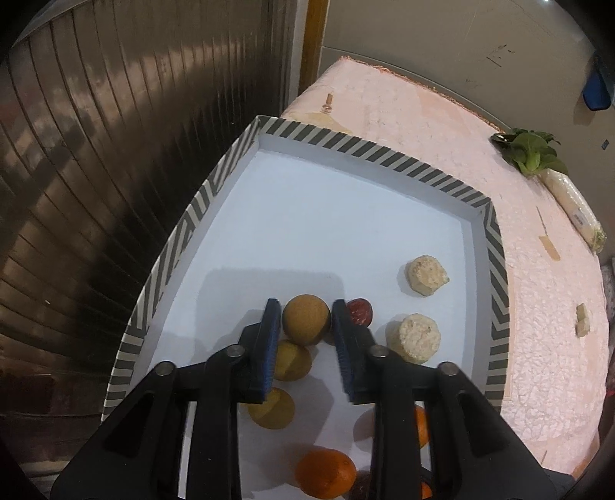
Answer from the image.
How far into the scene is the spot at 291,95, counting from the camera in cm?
54.7 cm.

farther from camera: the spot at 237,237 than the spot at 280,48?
No.

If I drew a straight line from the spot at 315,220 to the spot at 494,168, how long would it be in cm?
32.6 cm.

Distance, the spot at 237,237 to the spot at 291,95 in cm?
57.2 cm.

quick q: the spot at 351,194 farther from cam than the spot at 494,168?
No.

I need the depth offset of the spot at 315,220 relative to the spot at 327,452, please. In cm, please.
7.9 cm.

